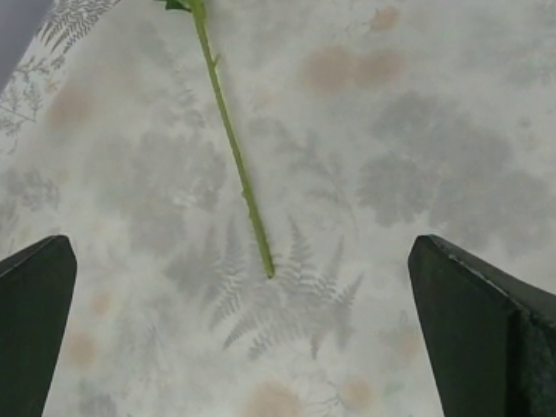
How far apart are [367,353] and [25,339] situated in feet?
0.89

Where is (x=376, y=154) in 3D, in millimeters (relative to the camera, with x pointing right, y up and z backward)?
(63, 35, -395)

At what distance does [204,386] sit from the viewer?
0.41 metres

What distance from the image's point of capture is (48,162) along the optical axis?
1.847ft

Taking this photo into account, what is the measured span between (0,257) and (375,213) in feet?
1.20

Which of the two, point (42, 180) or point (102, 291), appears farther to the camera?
point (42, 180)

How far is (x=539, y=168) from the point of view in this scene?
1.127 feet

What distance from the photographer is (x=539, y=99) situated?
0.35 meters

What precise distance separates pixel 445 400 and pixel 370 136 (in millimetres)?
286

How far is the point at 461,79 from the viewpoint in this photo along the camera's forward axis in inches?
15.02

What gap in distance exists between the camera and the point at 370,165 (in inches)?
15.56

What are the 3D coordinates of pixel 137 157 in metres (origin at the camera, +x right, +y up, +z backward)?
(-0.119, 0.043, -0.503)

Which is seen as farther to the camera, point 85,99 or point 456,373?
point 85,99

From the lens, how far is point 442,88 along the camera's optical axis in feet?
1.27

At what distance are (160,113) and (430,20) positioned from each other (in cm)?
23.0

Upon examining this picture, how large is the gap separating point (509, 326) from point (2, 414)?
88 mm

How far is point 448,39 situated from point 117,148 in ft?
0.94

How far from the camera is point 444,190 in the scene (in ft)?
1.20

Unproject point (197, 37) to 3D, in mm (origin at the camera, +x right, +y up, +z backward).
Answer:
(-69, 148, -511)

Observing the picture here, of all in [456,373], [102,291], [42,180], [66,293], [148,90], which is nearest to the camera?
[456,373]

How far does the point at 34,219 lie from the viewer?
54.7 centimetres

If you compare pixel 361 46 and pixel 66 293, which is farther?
pixel 361 46

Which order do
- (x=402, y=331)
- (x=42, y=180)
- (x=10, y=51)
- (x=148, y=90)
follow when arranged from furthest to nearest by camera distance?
(x=10, y=51), (x=42, y=180), (x=148, y=90), (x=402, y=331)
